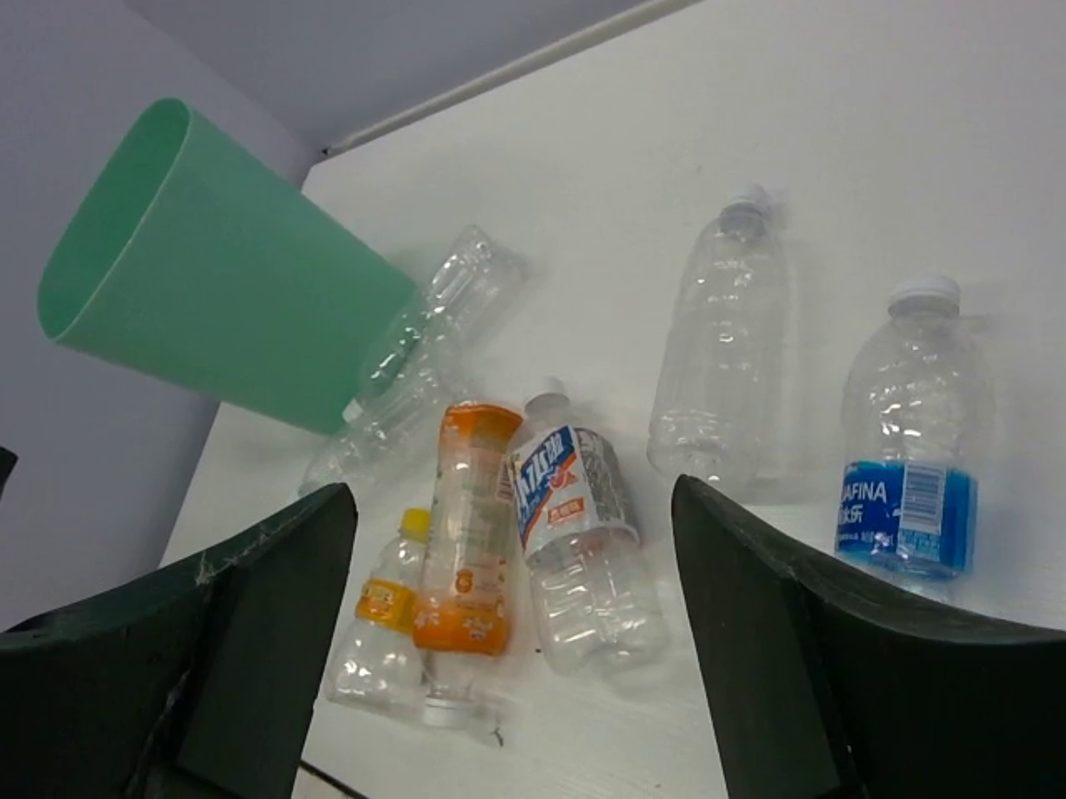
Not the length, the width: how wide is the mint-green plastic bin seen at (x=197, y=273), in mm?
Around 184 mm across.
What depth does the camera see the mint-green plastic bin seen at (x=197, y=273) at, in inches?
The mint-green plastic bin seen at (x=197, y=273) sits about 19.0 in away.
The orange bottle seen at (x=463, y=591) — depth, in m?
About 0.421 m from the camera.
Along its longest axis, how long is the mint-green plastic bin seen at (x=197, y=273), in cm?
around 29.7 cm
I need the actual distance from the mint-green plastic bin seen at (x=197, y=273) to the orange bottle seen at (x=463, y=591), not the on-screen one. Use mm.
Around 304 mm.
